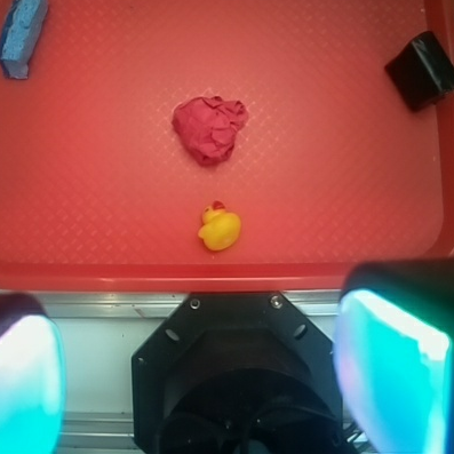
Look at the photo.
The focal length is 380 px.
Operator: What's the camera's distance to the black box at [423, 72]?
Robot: 26.7 centimetres
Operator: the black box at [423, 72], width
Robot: 4.6 centimetres
